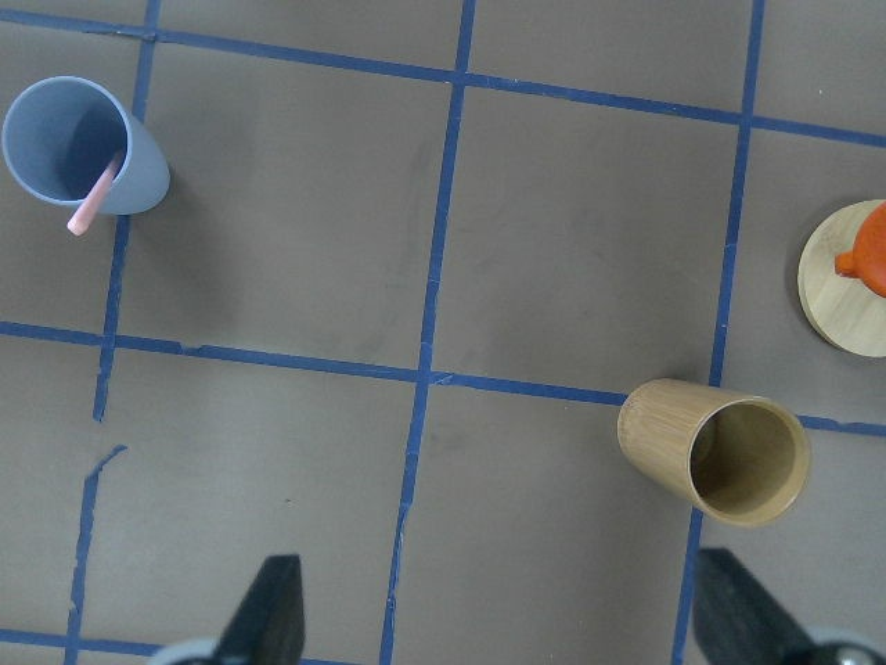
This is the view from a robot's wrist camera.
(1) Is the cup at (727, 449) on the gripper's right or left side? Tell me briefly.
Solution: The cup at (727, 449)? right.
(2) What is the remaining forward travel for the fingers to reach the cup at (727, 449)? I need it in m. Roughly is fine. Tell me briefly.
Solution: Roughly 0.33 m.
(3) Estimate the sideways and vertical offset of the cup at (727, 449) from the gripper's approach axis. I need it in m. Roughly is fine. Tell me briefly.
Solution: Move 0.20 m right and 0.07 m down.
